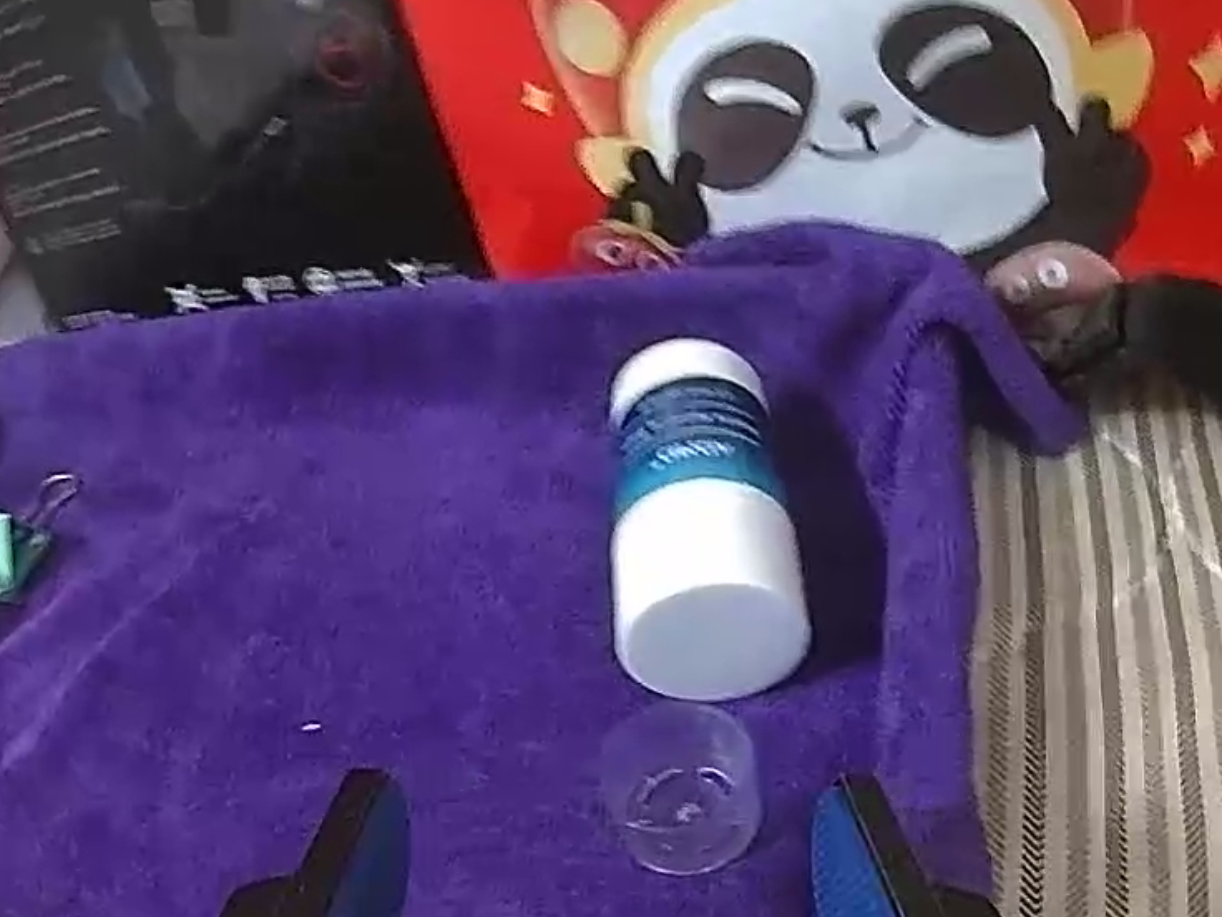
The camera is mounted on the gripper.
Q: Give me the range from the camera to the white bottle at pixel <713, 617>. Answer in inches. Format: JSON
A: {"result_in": 7.2}
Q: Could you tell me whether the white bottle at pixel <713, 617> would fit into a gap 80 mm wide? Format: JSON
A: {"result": true}
